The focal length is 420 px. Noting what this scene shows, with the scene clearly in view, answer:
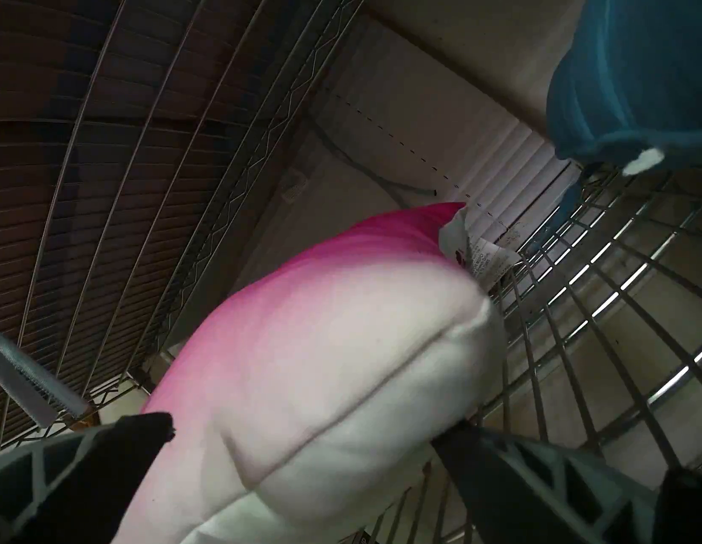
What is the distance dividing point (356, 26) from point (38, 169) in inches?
19.90

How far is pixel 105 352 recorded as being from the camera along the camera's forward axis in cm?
59.7

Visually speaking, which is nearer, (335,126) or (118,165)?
(118,165)

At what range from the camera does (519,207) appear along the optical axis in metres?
0.64

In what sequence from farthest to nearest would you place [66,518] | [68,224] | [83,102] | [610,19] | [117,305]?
[117,305]
[68,224]
[83,102]
[610,19]
[66,518]

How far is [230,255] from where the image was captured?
30.18 inches

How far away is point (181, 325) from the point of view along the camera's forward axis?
0.78m

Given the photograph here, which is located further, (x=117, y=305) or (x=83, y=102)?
(x=117, y=305)

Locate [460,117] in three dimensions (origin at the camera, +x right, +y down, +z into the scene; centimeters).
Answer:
(16.2, -22.7, 62.4)

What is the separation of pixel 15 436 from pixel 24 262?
1.182 feet

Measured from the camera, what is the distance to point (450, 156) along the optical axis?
64.6cm

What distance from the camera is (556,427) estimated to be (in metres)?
0.58

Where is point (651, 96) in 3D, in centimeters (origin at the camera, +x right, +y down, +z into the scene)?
(12.5, -7.4, 16.5)

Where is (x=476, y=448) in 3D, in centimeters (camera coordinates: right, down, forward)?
(3.0, 4.1, 9.6)

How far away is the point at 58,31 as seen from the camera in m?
0.24

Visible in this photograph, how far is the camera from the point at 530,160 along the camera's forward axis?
0.61 metres

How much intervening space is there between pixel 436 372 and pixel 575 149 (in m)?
0.25

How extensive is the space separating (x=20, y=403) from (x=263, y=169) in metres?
0.55

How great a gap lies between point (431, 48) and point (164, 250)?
1.571ft

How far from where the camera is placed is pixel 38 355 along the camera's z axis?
0.45 meters

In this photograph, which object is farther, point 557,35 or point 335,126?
point 335,126

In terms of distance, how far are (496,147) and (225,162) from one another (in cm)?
38.7

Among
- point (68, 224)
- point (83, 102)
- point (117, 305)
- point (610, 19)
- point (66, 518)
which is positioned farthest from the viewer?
point (117, 305)
